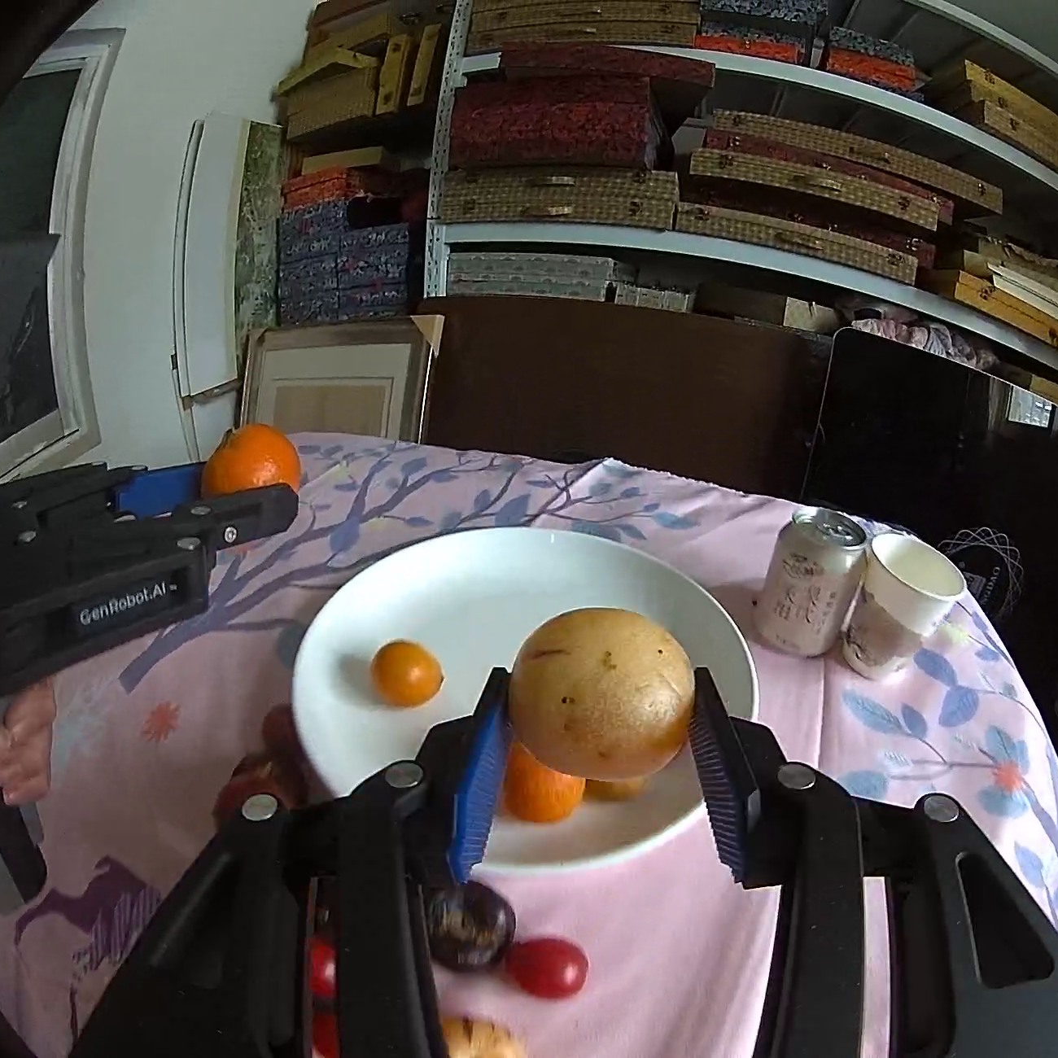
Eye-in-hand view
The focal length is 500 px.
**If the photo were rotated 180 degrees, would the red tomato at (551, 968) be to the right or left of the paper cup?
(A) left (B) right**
(B)

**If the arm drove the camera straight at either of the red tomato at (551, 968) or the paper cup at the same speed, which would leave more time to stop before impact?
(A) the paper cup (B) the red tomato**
(A)

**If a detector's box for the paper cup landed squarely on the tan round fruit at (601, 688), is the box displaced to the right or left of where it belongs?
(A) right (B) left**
(B)

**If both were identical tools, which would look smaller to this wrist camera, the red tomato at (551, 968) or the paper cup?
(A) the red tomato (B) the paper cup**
(B)

